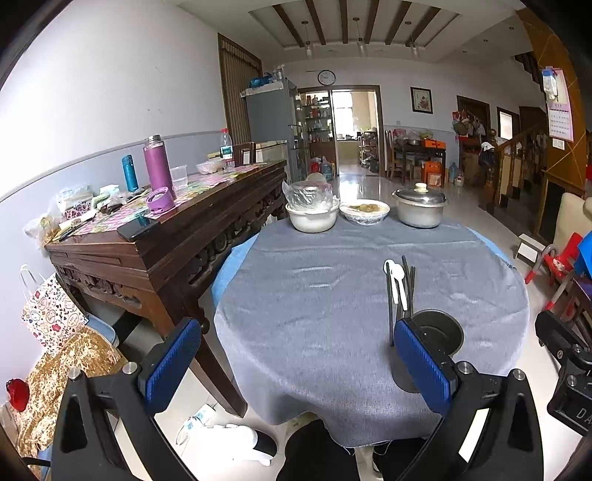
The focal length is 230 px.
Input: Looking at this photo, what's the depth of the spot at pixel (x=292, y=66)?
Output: The camera is 360.9cm from the spot at pixel (x=292, y=66).
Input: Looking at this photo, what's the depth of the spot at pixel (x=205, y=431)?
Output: The camera is 52.1cm from the spot at pixel (x=205, y=431).
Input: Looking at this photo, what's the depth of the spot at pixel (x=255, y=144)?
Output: The camera is 148.0cm from the spot at pixel (x=255, y=144).
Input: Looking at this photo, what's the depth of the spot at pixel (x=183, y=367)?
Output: The camera is 8.6cm from the spot at pixel (x=183, y=367).
